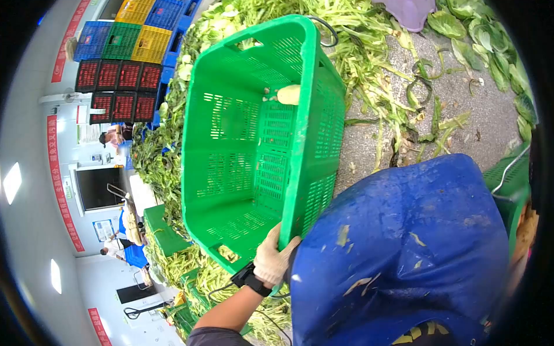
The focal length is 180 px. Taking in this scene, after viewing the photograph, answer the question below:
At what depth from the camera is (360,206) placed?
30.3 cm

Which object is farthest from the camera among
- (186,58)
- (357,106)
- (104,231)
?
(104,231)

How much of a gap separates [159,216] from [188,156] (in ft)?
3.957

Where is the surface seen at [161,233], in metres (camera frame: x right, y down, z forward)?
(-1.007, 0.542, 1.261)

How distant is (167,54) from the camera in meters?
1.340

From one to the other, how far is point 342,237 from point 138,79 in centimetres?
209.1

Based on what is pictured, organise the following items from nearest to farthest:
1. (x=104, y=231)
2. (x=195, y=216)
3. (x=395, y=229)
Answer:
(x=395, y=229) → (x=195, y=216) → (x=104, y=231)

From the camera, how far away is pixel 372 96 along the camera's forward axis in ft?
1.675

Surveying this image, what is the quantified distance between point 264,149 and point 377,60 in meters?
0.613

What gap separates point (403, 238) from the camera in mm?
259

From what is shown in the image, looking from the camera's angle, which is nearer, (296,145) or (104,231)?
(296,145)

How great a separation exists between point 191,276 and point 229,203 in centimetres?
58.8

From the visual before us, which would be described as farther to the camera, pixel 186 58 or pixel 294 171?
pixel 186 58

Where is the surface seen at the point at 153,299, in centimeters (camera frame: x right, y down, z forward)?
(-432.1, 458.2, 399.1)

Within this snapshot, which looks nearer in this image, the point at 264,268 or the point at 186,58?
the point at 264,268

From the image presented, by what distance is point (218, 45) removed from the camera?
42.1cm

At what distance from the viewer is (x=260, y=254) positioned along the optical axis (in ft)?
1.107

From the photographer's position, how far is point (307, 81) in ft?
0.892

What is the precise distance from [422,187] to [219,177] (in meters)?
0.709

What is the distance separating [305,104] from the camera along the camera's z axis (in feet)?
0.923

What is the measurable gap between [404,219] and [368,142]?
33.3 cm

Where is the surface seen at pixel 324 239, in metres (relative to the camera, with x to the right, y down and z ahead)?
(0.075, 0.104, 0.261)

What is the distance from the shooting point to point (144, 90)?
52.87 inches
